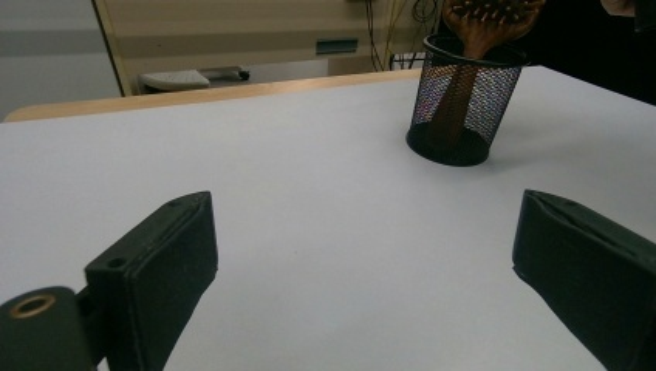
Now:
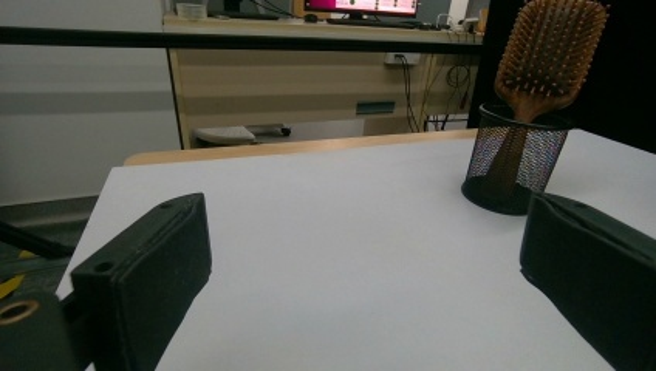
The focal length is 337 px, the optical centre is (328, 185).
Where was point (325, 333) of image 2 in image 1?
[216, 327]
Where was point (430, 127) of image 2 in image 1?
[396, 67]
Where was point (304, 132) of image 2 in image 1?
[263, 75]
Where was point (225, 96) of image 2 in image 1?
[166, 35]
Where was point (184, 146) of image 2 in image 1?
[125, 93]
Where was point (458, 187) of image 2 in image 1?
[403, 136]
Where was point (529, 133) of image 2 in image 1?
[477, 72]
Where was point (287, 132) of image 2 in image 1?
[245, 75]
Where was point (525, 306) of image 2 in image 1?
[458, 275]
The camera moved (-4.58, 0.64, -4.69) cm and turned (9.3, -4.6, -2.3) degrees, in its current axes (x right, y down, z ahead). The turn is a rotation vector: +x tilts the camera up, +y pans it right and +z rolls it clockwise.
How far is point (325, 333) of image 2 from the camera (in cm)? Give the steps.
Same point in image 1: (216, 327)
Lens distortion: small
Corrected for the turn = (216, 327) rotated by (-9.3, 4.6, 2.3) degrees = (230, 388)
Disparity in x = 230 - 325 = -95 px
Pixels from centre = 230 - 328 = -98 px
Depth = (focal length * move right - pixels from centre * move ahead) / disparity = (337 * (-4.58) - (-98) * (-4.69)) / (-95) = (-1543.46 - 459.62) / (-95) = -2003.08 / (-95) = 21.1 cm
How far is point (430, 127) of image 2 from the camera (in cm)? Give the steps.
Same point in image 1: (396, 67)
Lens distortion: small
Corrected for the turn = (396, 67) rotated by (-9.3, 4.6, 2.3) degrees = (425, 127)
Disparity in x = 425 - 430 = -5 px, too small to triangulate
Estimated depth ~ 181.0 cm
